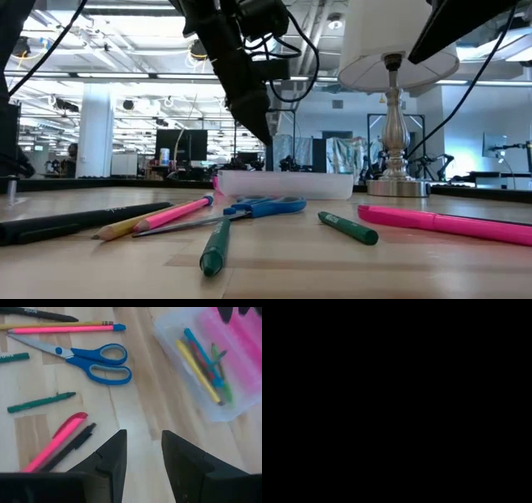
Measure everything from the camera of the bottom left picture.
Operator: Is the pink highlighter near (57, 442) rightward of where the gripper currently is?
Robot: No
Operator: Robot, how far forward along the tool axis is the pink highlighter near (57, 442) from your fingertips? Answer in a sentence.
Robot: The approach-axis offset between the TCP and the pink highlighter near (57, 442) is 4.0 inches.
